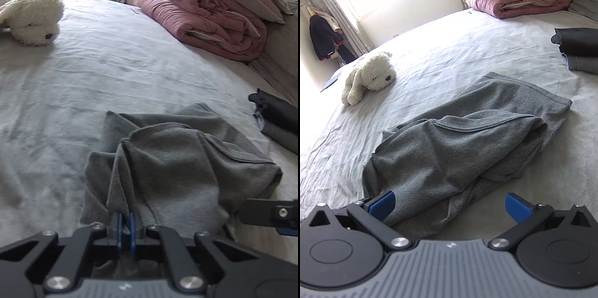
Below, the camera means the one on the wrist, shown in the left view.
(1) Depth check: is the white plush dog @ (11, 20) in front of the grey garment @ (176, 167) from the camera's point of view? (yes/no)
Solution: no
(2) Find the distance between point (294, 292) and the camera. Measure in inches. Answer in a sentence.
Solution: Point (294, 292) is at a depth of 1.9 inches.
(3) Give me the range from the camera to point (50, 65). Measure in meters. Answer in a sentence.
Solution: Point (50, 65) sits 0.357 meters from the camera.
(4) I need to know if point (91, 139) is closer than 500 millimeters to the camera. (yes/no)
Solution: yes
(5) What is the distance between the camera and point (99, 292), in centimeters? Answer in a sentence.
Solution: Seen from the camera, point (99, 292) lies at a depth of 5.2 centimeters.
